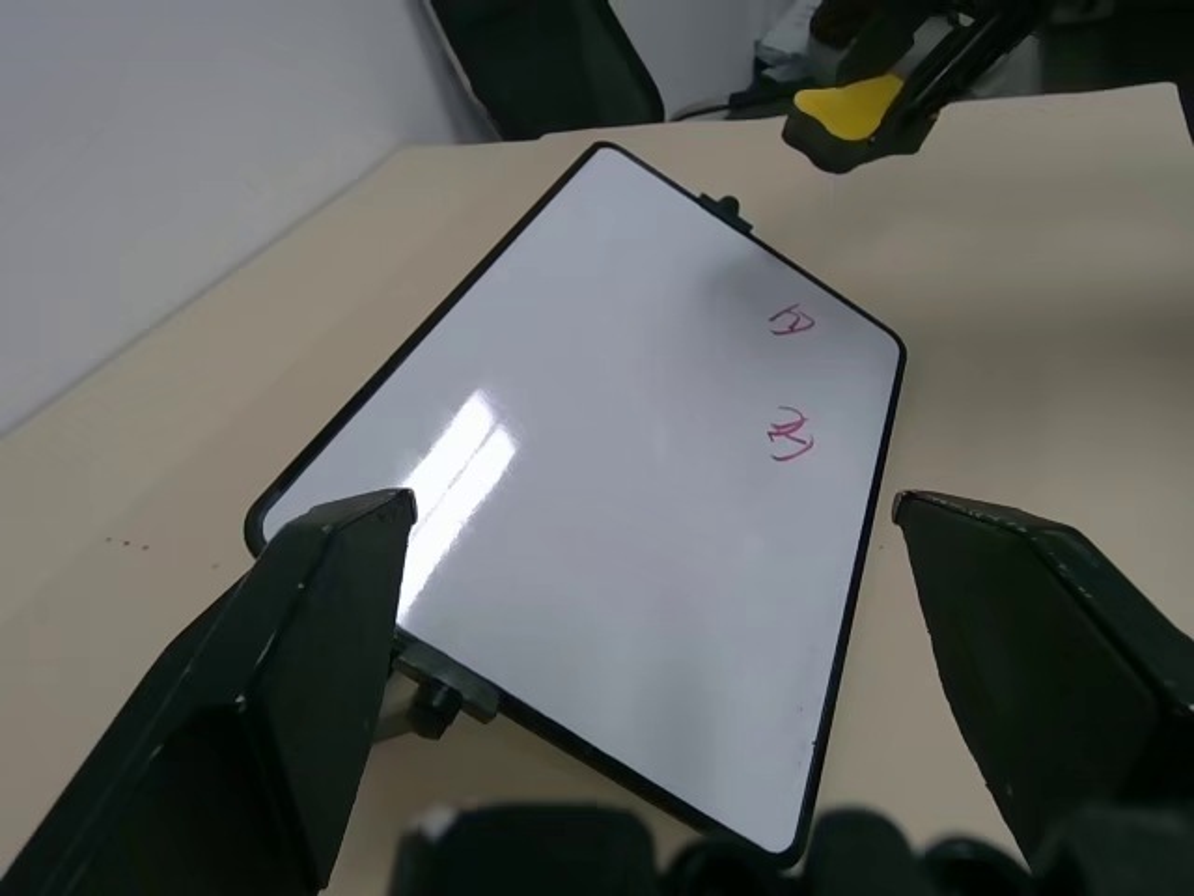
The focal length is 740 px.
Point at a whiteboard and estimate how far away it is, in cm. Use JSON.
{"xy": [577, 504], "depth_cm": 27.5}
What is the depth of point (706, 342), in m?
0.35
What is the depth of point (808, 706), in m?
0.26
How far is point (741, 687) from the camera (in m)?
0.26
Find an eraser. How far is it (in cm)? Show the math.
Location: (844, 105)
Edge pixels: (847, 87), (857, 140)
Span in pixels = sqrt((857 - 847)^2 + (140 - 87)^2) = 54 px
True span: about 2.2 cm
Distance from the camera = focal length * true span / span in pixels = 740 * 2.2 / 54 = 30.1 cm
